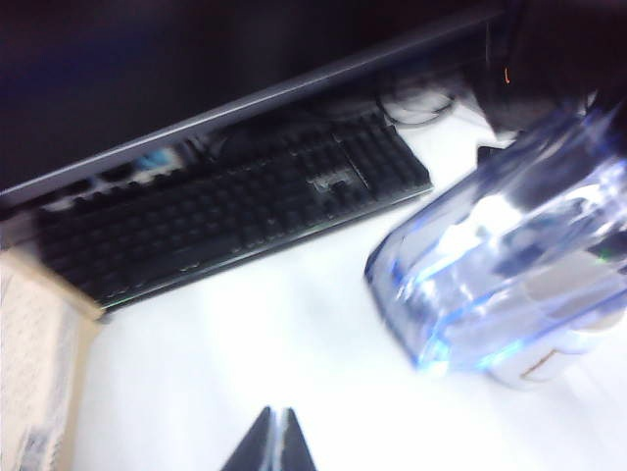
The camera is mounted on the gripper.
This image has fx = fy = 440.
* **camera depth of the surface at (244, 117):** 17.3 inches
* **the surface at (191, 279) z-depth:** 18.3 inches
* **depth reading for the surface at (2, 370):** 12.3 inches
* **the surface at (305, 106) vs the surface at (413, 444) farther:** the surface at (305, 106)
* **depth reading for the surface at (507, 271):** 5.8 inches
